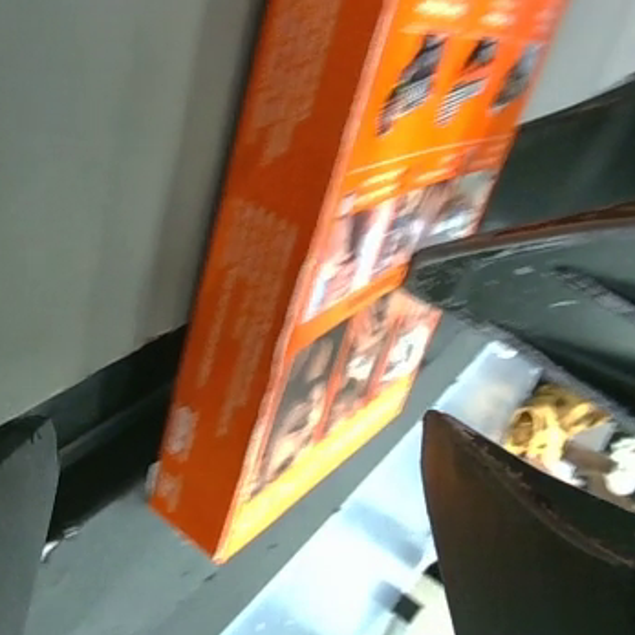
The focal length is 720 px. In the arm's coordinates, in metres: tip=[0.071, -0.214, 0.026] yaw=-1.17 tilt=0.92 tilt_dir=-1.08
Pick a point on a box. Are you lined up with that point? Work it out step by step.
Box: at (414, 11)
Where the gripper would land if lowered straight down: (235, 429)
Error right in the image ≈ 0.038 m
Error up in the image ≈ 0.075 m
Image right, in the arm's axes = (cos(yaw), sin(yaw)) = (cos(-1.17), sin(-1.17)) = (0.390, -0.921)
Image up, in the arm's axes = (-sin(yaw), cos(yaw)) = (0.921, 0.390)
Move = error right · image right + error up · image up = 0.038 · (0.390, -0.921) + 0.075 · (0.921, 0.390) = (0.084, -0.006) m
New position = tip + move = (0.071, -0.214) + (0.084, -0.006) = (0.155, -0.220) m
Distance to move = √(0.084² + (-0.006)²) = 0.084 m
Lined up (within 0.02 m)? 0.084 ≥ 0.02, so no
